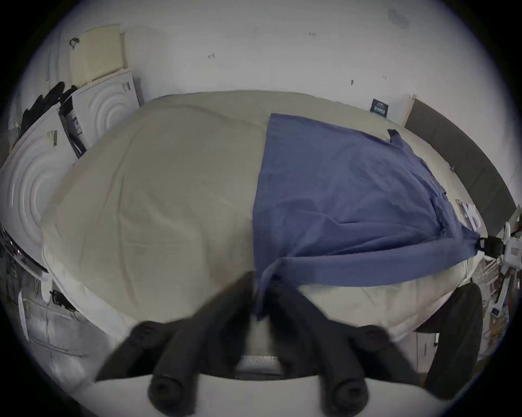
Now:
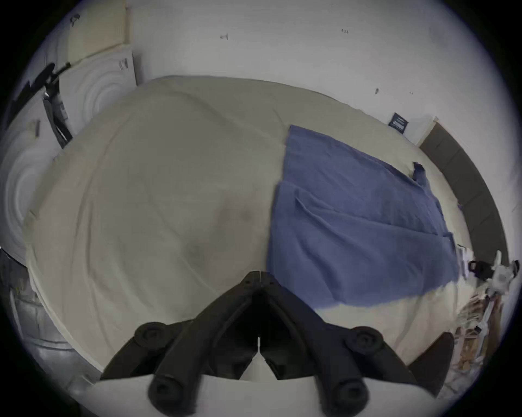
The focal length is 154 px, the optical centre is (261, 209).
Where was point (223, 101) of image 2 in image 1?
[218, 106]
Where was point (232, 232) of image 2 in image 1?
[233, 167]
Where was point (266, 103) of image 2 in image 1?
[252, 103]
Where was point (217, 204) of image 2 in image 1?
[222, 155]
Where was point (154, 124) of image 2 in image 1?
[165, 125]
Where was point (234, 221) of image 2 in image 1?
[234, 162]
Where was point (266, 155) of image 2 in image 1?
[254, 130]
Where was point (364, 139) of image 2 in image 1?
[338, 118]
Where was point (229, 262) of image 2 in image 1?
[232, 181]
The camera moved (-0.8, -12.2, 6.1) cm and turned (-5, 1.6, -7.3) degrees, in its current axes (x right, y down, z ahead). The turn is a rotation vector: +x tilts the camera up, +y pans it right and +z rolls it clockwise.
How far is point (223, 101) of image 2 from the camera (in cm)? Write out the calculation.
Same point in image 1: (218, 106)
Lens distortion: too large to triangulate
Depth by eye ≈ 37.4 cm
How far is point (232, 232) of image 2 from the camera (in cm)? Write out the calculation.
Same point in image 1: (233, 167)
Lens distortion: small
With the camera's turn undone = (233, 167) rotated by (5, -1.6, 7.3) degrees = (234, 148)
Disparity in y = 148 - 232 = -84 px
Pixels from centre = 148 - 209 = -61 px
Depth = (focal length × move down - pixels from centre × move ahead) / disparity = (154 × (-12.2) - (-61) × 6.1) / (-84) = (-1878.8 - (-372.1)) / (-84) = -1506.7 / (-84) = 17.9 cm
